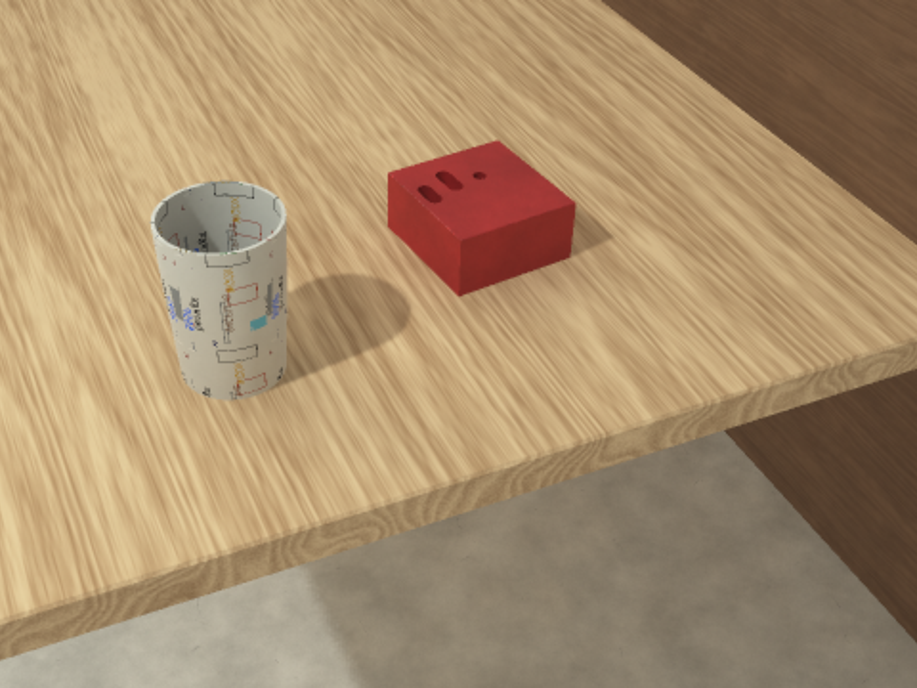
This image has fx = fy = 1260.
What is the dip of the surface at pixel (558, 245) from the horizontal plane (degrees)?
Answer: 90°
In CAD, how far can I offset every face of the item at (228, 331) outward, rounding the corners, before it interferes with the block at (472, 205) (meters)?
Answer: 0.12 m
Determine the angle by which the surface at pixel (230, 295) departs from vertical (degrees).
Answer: 3°
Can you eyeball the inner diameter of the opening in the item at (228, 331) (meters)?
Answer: 0.07 m
